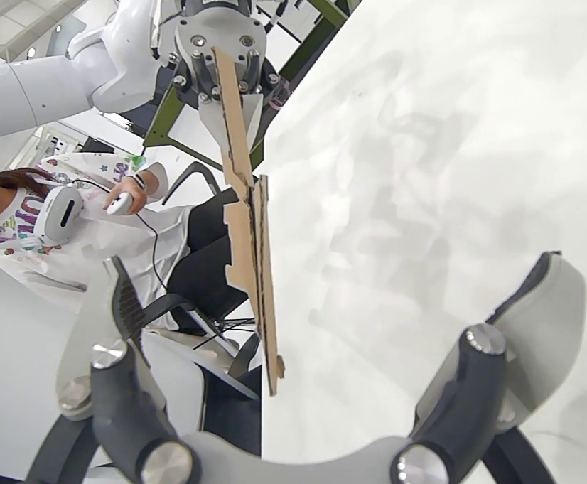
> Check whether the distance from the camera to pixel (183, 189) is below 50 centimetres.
no
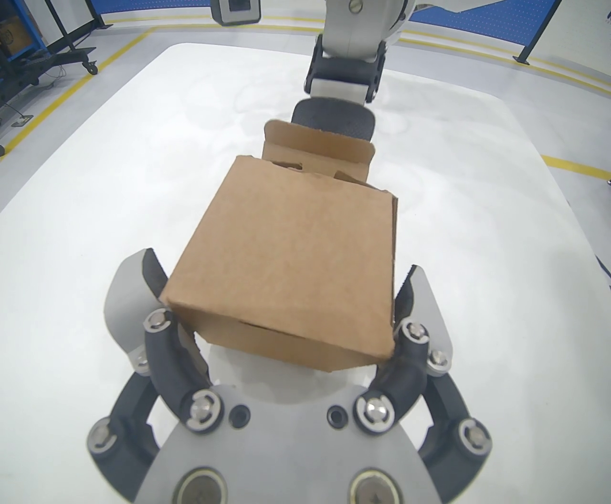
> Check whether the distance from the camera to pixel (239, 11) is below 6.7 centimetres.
no
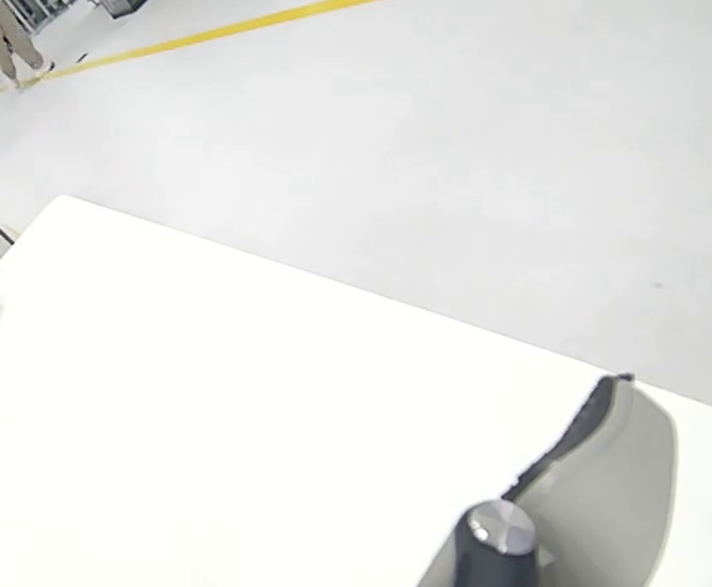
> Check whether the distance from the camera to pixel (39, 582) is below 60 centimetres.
yes
